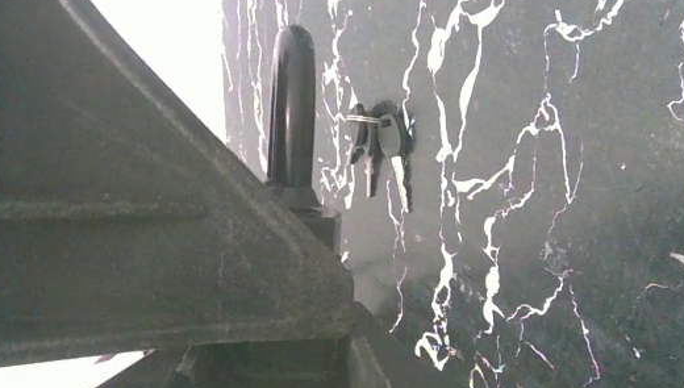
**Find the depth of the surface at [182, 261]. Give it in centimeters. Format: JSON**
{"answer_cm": 9.6}

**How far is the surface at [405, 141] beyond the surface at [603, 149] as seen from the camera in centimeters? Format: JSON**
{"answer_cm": 10.5}

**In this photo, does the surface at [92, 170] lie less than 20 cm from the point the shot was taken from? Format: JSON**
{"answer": true}

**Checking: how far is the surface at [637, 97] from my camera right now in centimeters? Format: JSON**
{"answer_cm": 19.3}

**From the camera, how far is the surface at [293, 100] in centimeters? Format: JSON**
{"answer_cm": 12.2}

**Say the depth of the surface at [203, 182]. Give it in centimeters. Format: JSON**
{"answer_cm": 9.7}

